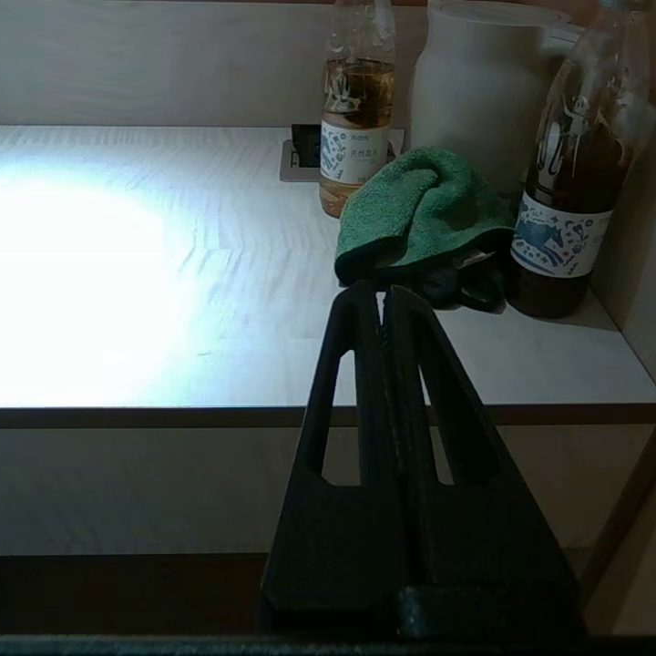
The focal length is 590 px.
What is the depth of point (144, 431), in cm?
38.4
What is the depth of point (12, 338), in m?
0.422
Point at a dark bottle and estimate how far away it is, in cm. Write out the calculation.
Location: (597, 98)
Edges: (536, 144), (628, 167)
Span in pixels = √((628 - 536)² + (167 - 144)²) = 95 px
Physical span ≈ 6.1 cm
Depth = focal length × physical span / span in pixels = 590 × 6.1 / 95 = 37.9 cm
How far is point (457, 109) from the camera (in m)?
0.492
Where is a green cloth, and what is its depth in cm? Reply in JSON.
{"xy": [427, 215], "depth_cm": 47.7}
